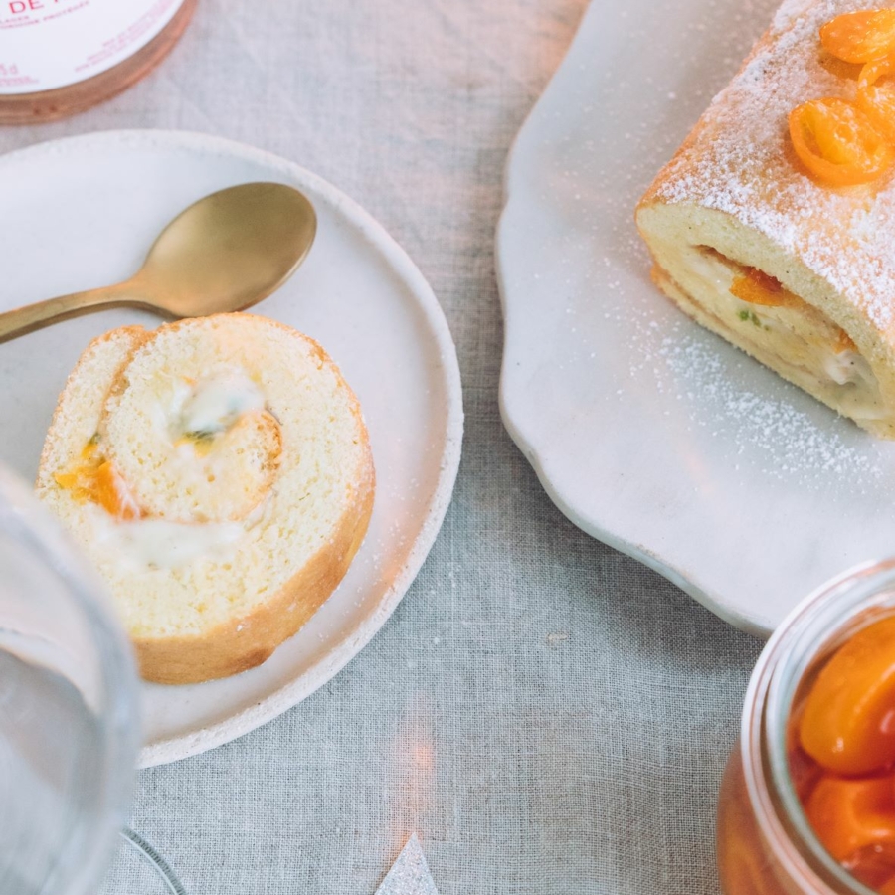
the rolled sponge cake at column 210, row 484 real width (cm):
9.0
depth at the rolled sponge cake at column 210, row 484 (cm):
46.3
